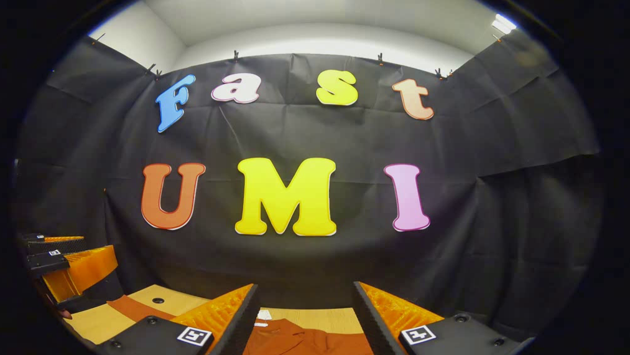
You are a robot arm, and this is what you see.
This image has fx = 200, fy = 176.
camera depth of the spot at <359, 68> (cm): 90.4
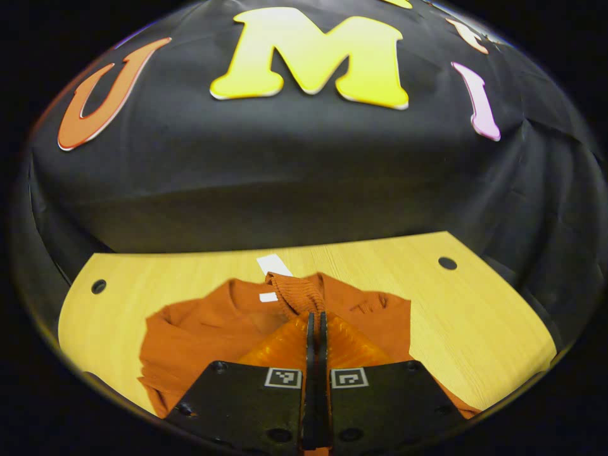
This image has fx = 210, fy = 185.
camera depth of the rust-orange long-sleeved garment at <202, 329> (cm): 23.7
